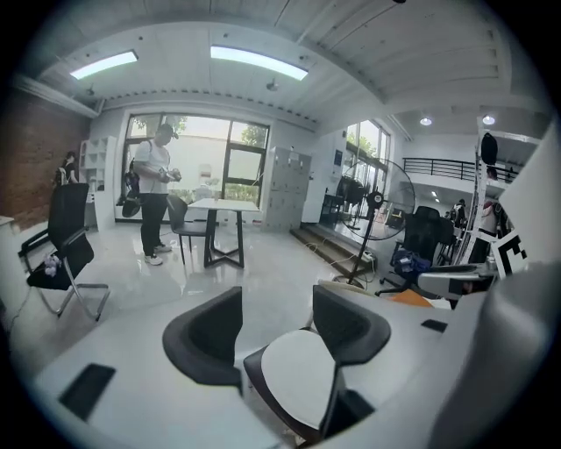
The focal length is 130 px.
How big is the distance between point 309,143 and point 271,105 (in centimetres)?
149.8

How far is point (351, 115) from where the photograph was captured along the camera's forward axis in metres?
2.312

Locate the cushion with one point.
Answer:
[296, 388]

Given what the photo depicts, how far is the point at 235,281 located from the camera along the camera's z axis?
1.422 metres

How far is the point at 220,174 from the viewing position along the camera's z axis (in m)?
3.153

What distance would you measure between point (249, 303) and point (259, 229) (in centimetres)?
224.4

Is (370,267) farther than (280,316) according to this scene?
Yes

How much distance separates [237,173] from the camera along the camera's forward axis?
336.0 cm

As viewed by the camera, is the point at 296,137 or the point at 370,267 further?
the point at 296,137

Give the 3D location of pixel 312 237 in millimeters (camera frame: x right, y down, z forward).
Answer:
(743, 385, 3022)

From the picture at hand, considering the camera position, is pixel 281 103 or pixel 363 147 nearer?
pixel 281 103

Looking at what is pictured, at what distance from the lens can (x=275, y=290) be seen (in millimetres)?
1376

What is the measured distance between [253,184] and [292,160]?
127.5cm

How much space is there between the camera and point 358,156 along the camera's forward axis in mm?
4768

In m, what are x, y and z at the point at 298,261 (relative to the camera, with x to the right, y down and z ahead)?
(0.289, 0.662, 2.070)

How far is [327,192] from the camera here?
419.8 cm

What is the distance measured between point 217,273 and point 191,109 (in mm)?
3631

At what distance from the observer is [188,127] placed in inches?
98.07
